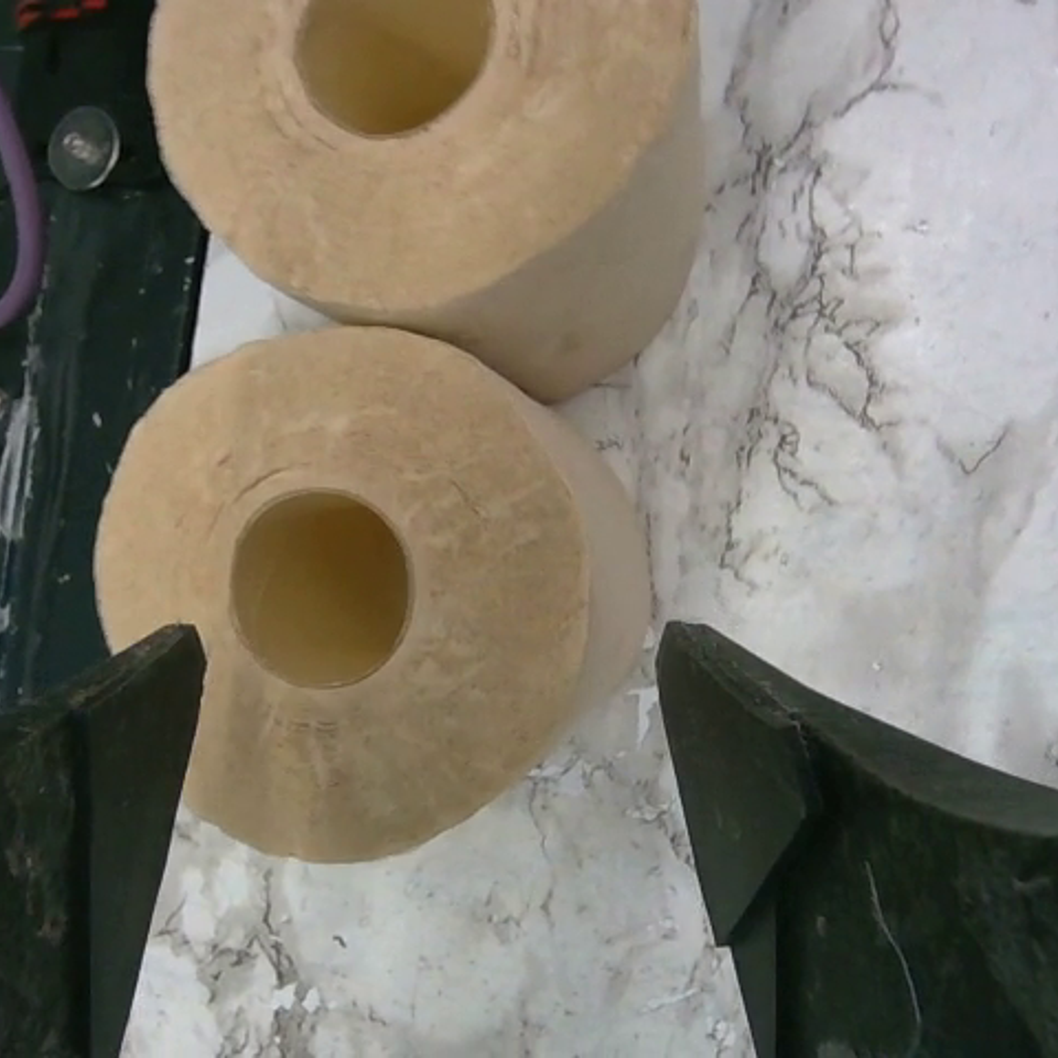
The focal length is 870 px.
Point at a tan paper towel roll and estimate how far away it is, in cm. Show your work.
Pixel: (373, 505)
Edge pixels: (256, 343), (483, 804)
Apparent size = sqrt((483 - 256)^2 + (804 - 343)^2) = 514 px
Physical size ≈ 10.2 cm
Depth = focal length * physical size / apparent size = 870 * 10.2 / 514 = 17.3 cm
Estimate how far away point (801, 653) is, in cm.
24.6
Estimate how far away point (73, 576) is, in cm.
32.0
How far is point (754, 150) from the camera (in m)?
0.250
